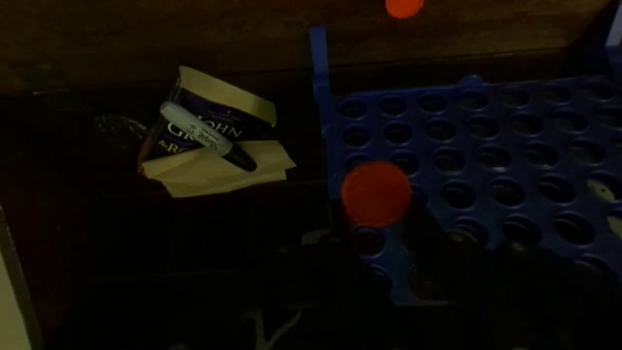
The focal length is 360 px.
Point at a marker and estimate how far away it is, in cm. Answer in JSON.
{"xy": [176, 113], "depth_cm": 36.3}
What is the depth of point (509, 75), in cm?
37.2
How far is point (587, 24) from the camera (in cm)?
32.2
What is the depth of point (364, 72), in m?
0.36
